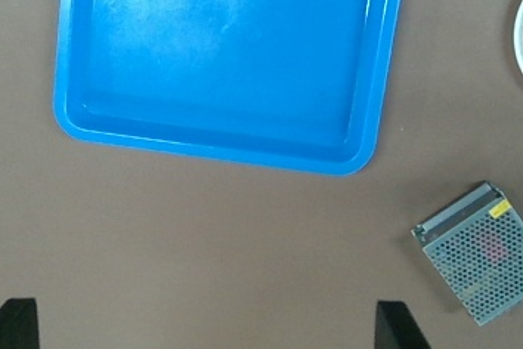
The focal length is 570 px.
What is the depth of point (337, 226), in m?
0.628
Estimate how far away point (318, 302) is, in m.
0.644
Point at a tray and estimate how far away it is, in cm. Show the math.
Pixel: (226, 31)
Edges: (61, 4), (392, 46)
Size in pixels = √((392 − 61)² + (46 − 4)²) = 334 px
Actual size ≈ 33.2 cm
Depth = focal length × actual size ÷ size in pixels = 570 × 33.2 ÷ 334 = 56.7 cm
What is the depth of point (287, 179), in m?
0.621
